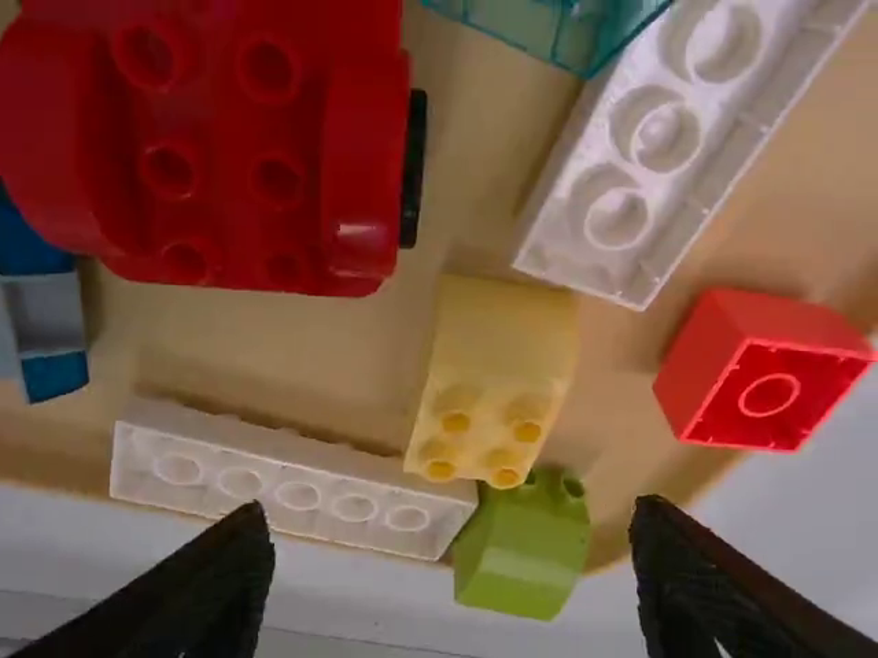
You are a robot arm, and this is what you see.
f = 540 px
**Tell me if the tool tip is pointed at the pale yellow block with no more than 2 inches of miss. Write 1 for yes and 0 for no.**
1

**Would moving the gripper 3 inches in its pointing direction leave it still before the pale yellow block? Write 1 for yes and 0 for no.**
0

